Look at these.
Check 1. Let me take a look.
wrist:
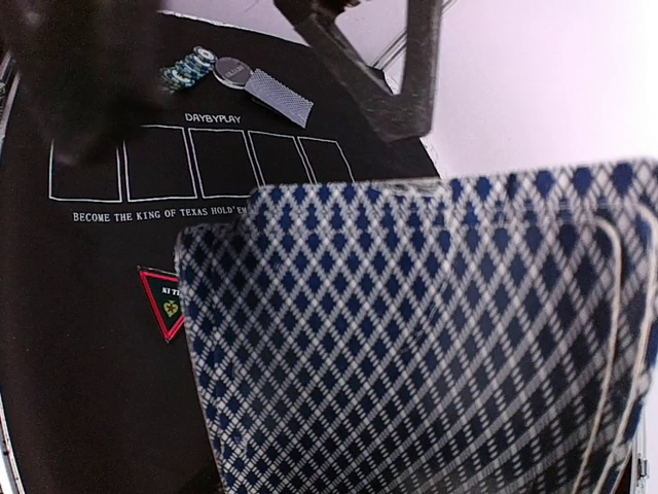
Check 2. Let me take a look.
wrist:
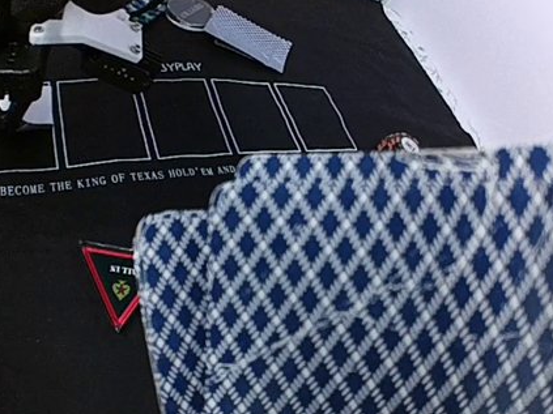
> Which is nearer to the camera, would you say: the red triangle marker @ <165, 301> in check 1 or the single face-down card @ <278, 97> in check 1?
The red triangle marker, I think.
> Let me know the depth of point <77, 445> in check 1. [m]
The depth is 0.171 m.
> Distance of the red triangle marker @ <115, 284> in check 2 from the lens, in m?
0.289 m, roughly.
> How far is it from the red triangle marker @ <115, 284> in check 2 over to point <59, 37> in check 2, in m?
Estimated: 0.162 m.
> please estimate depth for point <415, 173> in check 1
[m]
Depth: 0.599 m.
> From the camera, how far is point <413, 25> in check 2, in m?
Roughly 0.751 m.
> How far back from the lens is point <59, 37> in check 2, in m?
I'd say 0.221 m.
